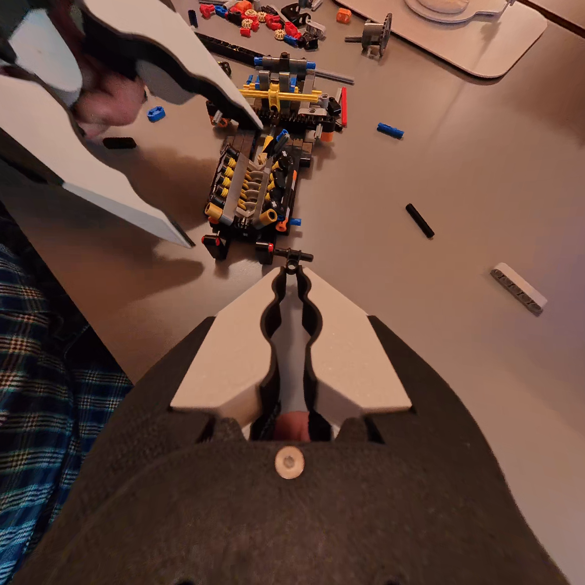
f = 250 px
Estimate how far from the lens the spot at pixel (398, 80) is. (in mm) Reply in plain English.
=> The depth at the spot at pixel (398, 80) is 247 millimeters.
Can you measure the spot at pixel (332, 344) to the spot at pixel (251, 38) in mm? Reply in plain English.
=> The distance of the spot at pixel (332, 344) from the spot at pixel (251, 38) is about 336 millimeters.
how far away is the spot at pixel (348, 206) from the spot at pixel (142, 165)
(in mm) Reply in plain English.
=> The estimated distance from the spot at pixel (348, 206) to the spot at pixel (142, 165) is 166 millimeters.
